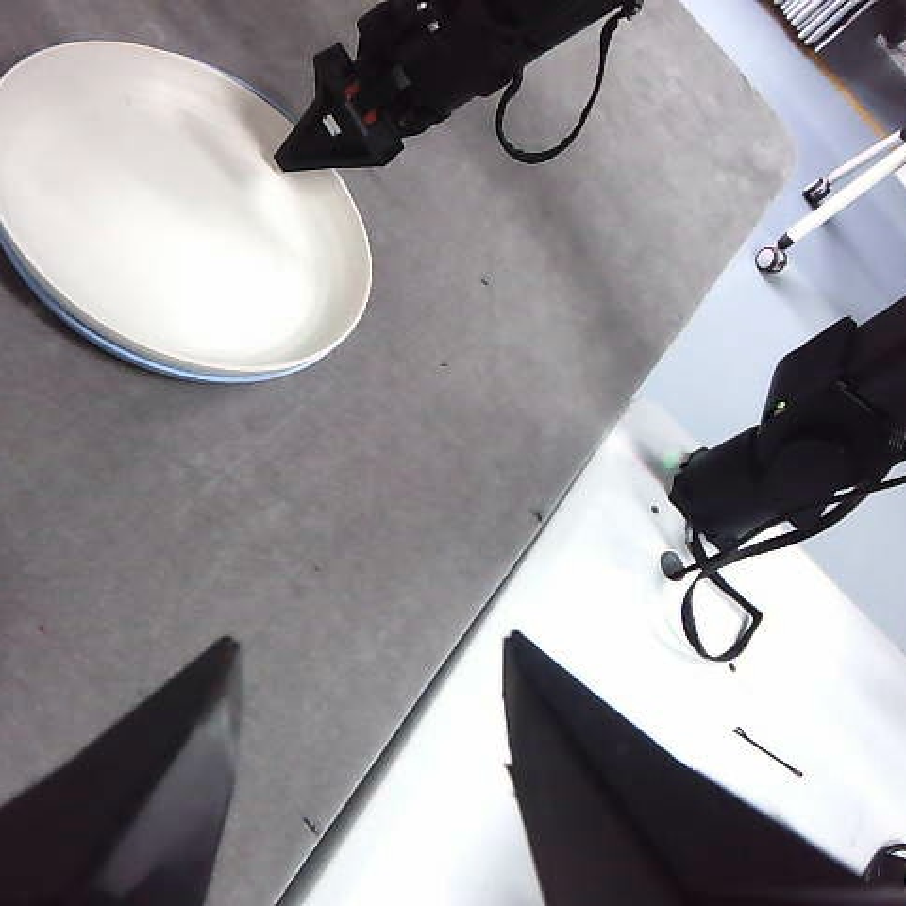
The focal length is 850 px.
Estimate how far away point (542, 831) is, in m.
0.100
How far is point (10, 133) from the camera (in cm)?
41.2
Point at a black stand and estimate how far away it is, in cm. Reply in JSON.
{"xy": [795, 433], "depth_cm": 46.1}
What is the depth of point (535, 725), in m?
0.100
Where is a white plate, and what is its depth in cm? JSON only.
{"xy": [163, 199], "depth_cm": 46.0}
